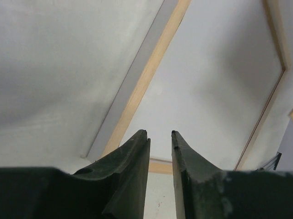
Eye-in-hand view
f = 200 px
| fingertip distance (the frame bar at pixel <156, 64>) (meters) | 0.09 |
